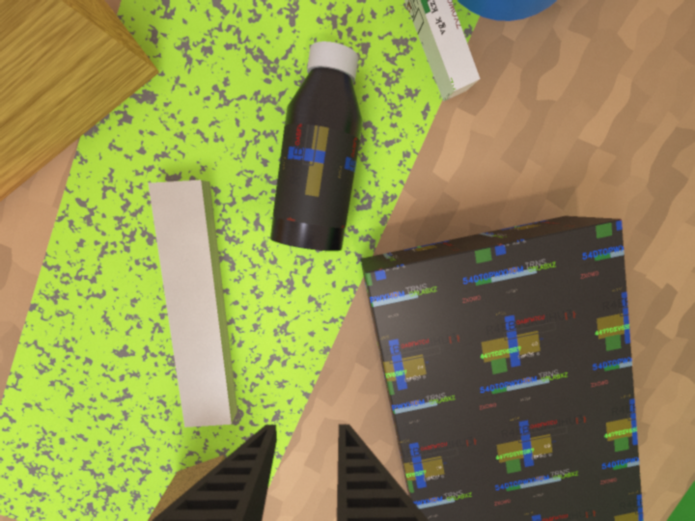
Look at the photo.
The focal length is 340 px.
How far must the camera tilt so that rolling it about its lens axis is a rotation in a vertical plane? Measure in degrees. 80°.
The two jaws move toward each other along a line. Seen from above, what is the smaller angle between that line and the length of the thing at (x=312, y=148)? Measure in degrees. 81°.
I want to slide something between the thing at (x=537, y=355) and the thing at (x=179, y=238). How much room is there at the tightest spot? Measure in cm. 10 cm.
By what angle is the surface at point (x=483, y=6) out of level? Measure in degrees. 90°.
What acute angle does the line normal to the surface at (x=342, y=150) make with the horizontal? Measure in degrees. 54°.
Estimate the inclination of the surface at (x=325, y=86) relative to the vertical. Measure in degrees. 64°.
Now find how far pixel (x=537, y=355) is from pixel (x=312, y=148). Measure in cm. 19 cm.
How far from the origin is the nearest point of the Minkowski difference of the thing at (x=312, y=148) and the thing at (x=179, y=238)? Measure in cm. 4 cm.
